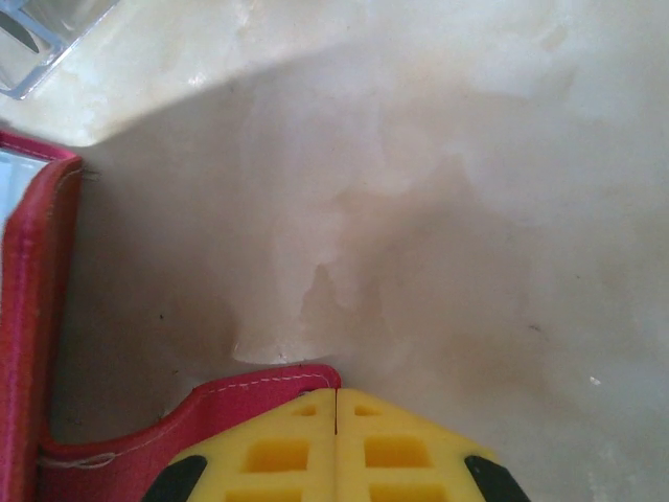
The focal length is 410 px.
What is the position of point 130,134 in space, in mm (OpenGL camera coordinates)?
(-51, 30, -102)

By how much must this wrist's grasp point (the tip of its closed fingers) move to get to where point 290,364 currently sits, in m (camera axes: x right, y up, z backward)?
(-0.012, 0.009, -0.007)

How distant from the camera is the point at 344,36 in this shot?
0.089 meters

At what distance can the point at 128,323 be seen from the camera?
10.9cm

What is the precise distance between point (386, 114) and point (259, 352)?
63 mm

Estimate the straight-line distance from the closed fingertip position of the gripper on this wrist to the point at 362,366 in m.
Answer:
0.011

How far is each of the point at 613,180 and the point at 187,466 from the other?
0.093 meters

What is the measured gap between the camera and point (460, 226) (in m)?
0.088

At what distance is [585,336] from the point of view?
85 millimetres

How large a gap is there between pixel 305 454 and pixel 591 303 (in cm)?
6.4

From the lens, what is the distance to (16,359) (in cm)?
8.1

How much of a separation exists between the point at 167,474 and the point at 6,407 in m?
0.047

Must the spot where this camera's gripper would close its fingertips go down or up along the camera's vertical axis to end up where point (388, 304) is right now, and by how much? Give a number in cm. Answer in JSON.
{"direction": "up", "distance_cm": 2.4}

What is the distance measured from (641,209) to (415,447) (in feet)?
0.209

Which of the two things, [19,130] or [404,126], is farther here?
[19,130]

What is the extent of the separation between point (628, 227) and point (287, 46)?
3.20 inches

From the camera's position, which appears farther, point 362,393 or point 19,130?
point 19,130

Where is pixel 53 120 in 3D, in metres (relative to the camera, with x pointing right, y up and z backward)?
(-0.074, 0.035, -0.107)

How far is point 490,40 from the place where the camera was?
0.272 feet

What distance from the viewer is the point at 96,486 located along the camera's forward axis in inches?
3.90

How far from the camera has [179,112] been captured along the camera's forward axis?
0.099 m

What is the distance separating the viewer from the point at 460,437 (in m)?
0.069

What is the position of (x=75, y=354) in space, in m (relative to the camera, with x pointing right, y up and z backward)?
(-0.072, -0.028, -0.114)

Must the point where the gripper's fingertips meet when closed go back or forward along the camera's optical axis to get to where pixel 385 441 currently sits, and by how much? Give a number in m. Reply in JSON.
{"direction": "back", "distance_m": 0.022}
